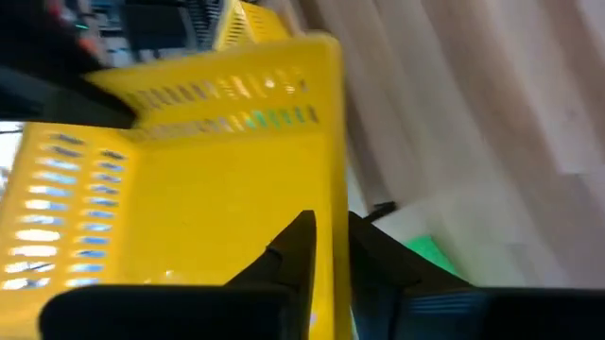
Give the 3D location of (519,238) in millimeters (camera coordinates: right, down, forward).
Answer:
(178, 55, 251)

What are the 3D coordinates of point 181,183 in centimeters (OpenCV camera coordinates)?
(-7.1, 0.6, 17.6)

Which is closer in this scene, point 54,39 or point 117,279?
point 54,39

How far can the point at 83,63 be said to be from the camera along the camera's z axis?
134mm

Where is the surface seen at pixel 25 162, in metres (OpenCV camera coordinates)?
(-0.133, -0.005, 0.145)

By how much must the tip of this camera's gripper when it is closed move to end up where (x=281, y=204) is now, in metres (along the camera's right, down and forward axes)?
(-0.022, -0.003, 0.047)

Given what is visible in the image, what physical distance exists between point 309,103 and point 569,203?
0.208m

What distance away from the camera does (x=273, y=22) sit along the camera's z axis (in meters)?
0.357

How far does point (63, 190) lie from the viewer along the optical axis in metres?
0.158

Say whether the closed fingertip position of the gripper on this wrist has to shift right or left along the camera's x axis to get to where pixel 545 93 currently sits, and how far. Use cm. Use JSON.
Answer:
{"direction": "right", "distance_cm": 15.8}

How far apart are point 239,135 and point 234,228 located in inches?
2.04

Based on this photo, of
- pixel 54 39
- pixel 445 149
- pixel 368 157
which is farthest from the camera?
pixel 368 157

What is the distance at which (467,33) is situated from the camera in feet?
0.793

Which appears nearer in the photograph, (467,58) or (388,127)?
(467,58)

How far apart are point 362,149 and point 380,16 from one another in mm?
146

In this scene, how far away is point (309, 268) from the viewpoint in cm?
7.1

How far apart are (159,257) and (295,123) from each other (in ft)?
0.335

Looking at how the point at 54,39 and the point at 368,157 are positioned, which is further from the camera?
the point at 368,157

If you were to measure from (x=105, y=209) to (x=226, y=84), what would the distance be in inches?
4.12

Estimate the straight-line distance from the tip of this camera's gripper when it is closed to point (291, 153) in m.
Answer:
0.065

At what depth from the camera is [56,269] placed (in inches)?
5.84

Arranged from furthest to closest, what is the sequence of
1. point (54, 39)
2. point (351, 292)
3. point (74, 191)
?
1. point (74, 191)
2. point (54, 39)
3. point (351, 292)

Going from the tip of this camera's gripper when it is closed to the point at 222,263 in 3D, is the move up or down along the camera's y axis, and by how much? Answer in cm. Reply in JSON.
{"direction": "down", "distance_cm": 2.6}

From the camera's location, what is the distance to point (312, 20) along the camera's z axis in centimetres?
38.1

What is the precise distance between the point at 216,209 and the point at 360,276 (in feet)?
0.337

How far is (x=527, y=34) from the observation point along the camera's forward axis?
0.210 m

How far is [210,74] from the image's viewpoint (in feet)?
0.433
